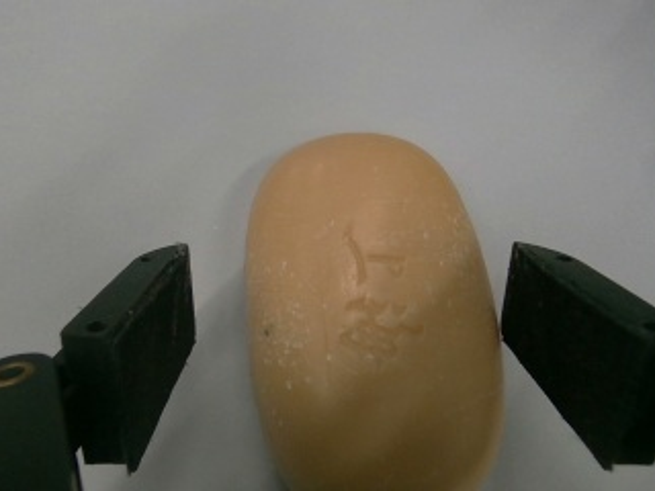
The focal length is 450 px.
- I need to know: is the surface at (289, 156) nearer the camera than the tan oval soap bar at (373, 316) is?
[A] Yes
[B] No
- [B]
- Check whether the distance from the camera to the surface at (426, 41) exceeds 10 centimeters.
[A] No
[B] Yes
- [B]
